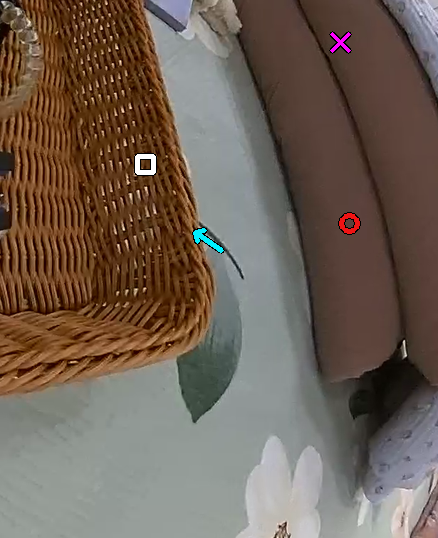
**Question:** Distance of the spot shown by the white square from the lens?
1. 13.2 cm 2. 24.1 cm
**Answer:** 2

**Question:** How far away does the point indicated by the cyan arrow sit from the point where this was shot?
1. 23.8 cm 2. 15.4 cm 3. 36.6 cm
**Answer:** 1

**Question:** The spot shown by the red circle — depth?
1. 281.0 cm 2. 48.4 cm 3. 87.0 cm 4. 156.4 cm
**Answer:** 2

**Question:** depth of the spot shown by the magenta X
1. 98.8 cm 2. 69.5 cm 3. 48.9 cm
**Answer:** 3

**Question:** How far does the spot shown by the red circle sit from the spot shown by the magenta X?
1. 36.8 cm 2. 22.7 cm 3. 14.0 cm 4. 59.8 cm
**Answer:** 2

